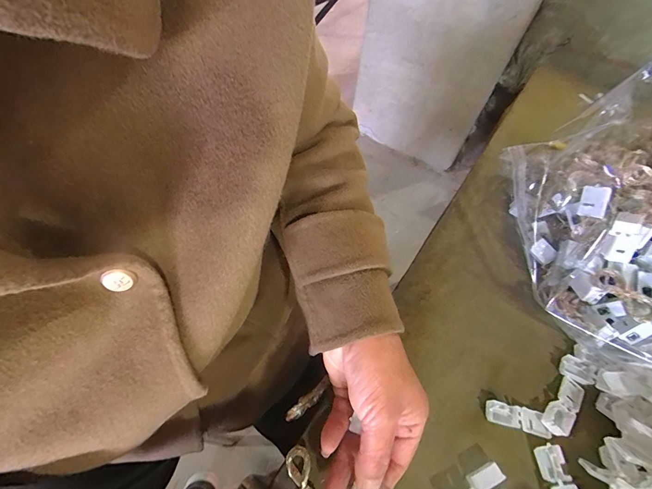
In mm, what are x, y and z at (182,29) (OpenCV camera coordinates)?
(-64, -96, 151)

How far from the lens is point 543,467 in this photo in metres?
0.279

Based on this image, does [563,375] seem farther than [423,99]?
No

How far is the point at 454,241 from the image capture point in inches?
14.81

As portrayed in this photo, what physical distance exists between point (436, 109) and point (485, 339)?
0.943m

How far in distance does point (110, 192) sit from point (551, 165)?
39.5 centimetres

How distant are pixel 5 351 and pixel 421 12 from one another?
1.060 meters

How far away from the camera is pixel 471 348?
0.324 m

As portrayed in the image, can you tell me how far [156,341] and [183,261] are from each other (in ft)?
0.155

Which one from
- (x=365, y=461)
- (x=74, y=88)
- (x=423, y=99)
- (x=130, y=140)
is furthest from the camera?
(x=423, y=99)

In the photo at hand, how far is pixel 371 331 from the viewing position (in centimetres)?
23.1

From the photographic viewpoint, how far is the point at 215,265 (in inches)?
7.39

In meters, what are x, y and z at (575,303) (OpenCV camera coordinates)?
(0.230, 0.055, 0.310)

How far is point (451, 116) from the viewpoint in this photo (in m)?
1.066

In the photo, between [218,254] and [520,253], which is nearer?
[218,254]

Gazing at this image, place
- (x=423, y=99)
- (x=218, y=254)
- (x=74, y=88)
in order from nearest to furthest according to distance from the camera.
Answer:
1. (x=74, y=88)
2. (x=218, y=254)
3. (x=423, y=99)

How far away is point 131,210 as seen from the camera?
0.571 feet

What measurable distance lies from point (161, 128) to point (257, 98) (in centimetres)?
5.0

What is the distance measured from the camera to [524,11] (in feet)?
2.564

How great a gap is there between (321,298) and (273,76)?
158 mm

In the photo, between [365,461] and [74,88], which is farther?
[365,461]

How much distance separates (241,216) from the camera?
18.3cm

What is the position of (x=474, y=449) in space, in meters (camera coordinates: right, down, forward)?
(0.126, 0.174, 0.286)
